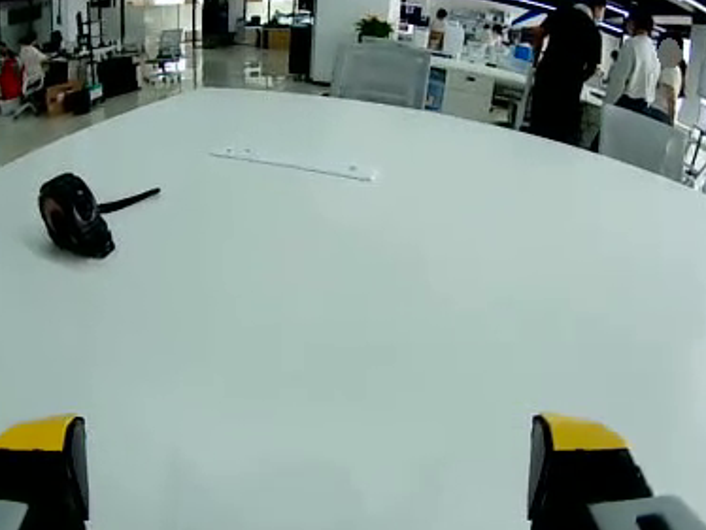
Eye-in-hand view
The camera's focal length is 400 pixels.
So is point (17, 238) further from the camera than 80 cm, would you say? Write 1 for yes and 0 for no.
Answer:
0
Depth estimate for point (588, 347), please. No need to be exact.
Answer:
Around 35 cm
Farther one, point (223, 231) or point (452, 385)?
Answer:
Point (223, 231)
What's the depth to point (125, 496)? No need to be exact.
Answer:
Around 19 cm
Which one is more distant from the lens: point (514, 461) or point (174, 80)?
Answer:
Point (174, 80)
